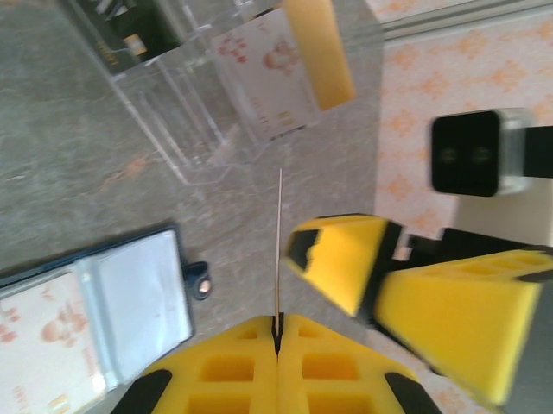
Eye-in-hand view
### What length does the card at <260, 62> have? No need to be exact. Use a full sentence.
The longest side of the card at <260, 62> is approximately 8 cm.

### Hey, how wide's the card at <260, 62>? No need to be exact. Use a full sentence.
The card at <260, 62> is roughly 6 cm across.

